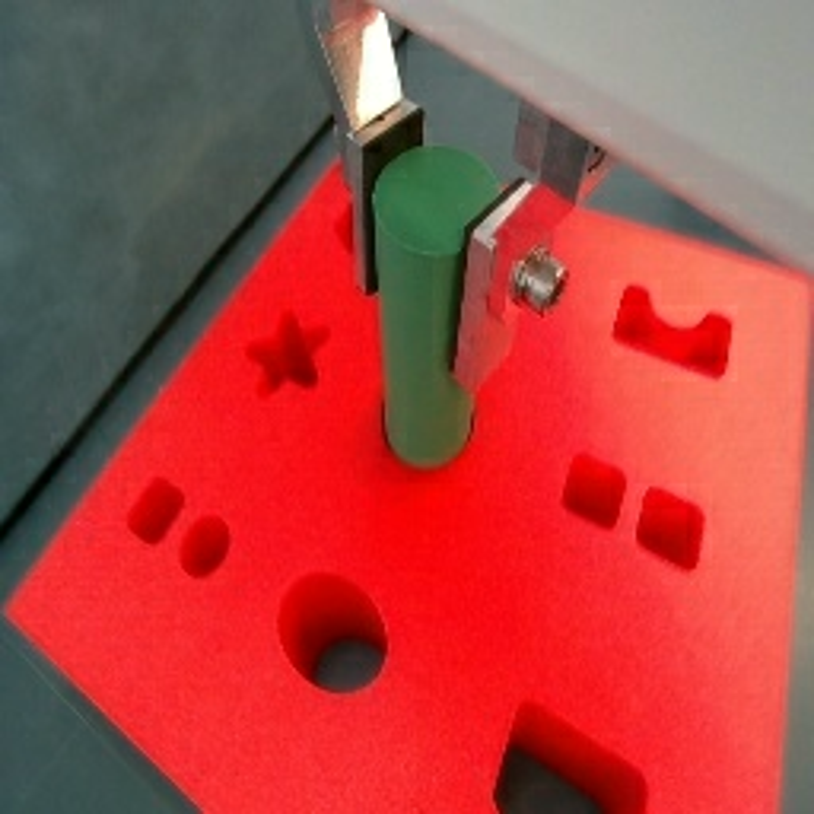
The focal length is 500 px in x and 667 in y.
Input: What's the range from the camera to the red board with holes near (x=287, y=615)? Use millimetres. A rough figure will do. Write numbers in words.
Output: one hundred sixty-seven millimetres
